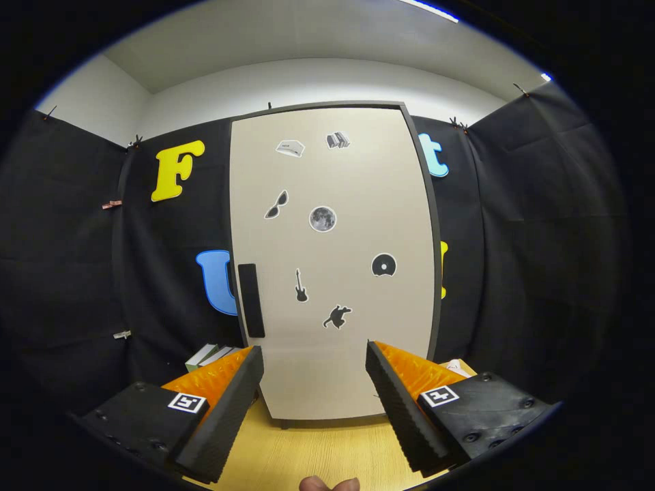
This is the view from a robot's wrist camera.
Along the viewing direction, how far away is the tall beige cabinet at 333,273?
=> 0.370 meters
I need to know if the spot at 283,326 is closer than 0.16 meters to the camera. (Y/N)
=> N
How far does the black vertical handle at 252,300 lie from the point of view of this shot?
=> 0.367 meters
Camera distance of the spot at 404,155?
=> 0.373 meters
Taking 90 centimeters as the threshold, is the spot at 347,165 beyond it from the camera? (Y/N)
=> N
